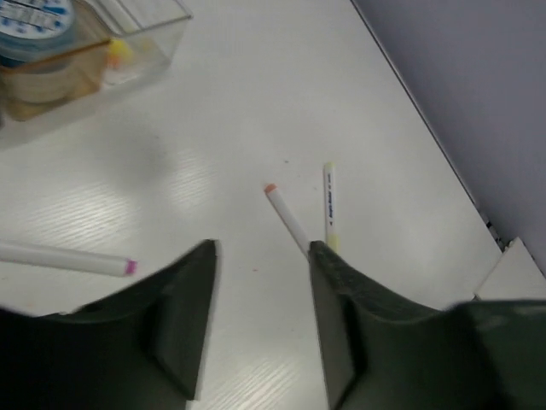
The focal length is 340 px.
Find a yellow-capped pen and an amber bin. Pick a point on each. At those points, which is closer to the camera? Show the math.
Yellow-capped pen: pixel (333, 239), depth ≈ 37.4 cm
Amber bin: pixel (40, 85), depth ≈ 23.9 cm
Compare the depths: 23.9 < 37.4
Answer: amber bin
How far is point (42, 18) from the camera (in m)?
0.221
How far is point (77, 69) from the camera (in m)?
0.252
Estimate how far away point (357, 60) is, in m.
0.522
